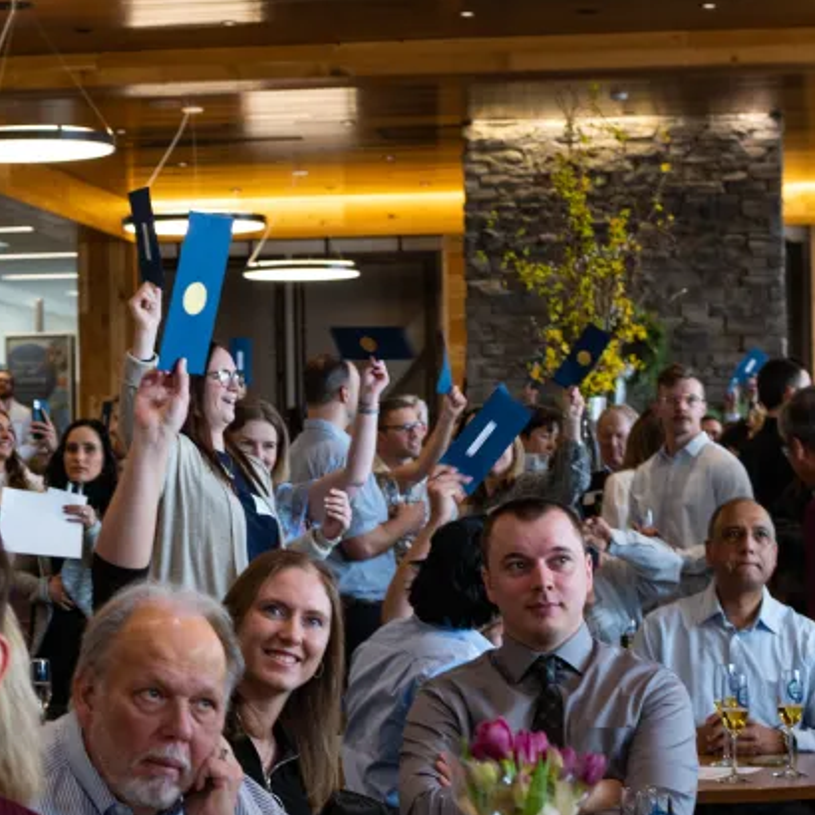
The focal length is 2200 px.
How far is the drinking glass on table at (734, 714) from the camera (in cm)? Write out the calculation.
Endpoints: (733, 663), (733, 780)
Actual size ~ 28.7 cm
Size in the image = 780 - 663 = 117 px
Distance = focal length * actual size / size in the image = 2200 * 28.7 / 117 = 539.7 cm
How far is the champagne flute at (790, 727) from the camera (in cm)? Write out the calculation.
Endpoints: (792, 668), (791, 777)
Actual size ~ 27.0 cm
Size in the image = sqrt((792 - 791)**2 + (777 - 668)**2) = 109 px
Distance = focal length * actual size / size in the image = 2200 * 27.0 / 109 = 545.0 cm
